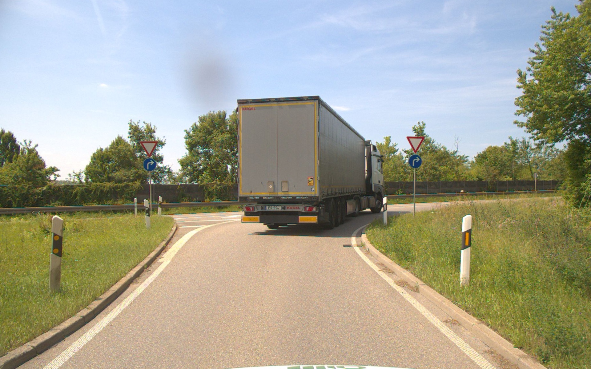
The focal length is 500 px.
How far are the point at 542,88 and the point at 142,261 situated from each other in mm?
19303

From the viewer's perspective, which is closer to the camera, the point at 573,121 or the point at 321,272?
the point at 321,272

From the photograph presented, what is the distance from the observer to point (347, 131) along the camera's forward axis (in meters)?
20.6

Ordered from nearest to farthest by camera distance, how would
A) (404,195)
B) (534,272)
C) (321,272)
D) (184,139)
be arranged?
(534,272) → (321,272) → (404,195) → (184,139)

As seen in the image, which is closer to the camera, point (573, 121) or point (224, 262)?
point (224, 262)

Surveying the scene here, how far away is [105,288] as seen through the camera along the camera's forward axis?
256 inches

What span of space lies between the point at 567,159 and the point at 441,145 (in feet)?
106

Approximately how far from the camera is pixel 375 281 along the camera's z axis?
778cm

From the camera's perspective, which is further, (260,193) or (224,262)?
(260,193)

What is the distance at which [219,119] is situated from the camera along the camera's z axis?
49.5 meters

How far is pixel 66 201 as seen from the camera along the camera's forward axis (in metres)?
32.0

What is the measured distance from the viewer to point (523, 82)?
22.2m

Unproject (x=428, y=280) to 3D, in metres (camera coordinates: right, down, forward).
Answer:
(1.89, 1.40, 7.32)

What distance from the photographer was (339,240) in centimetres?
1379

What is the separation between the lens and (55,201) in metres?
31.7

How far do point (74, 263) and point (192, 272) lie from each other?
6.22ft

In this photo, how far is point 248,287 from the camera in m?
7.43

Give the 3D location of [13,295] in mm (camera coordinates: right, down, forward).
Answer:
(-3489, 1323, 6033)

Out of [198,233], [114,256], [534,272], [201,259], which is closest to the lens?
[534,272]

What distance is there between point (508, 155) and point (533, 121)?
5448 centimetres

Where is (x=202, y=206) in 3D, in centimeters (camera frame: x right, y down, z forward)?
(-704, 168, 3577)

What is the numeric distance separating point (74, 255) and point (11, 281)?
2803 millimetres

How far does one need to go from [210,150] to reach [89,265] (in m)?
43.5
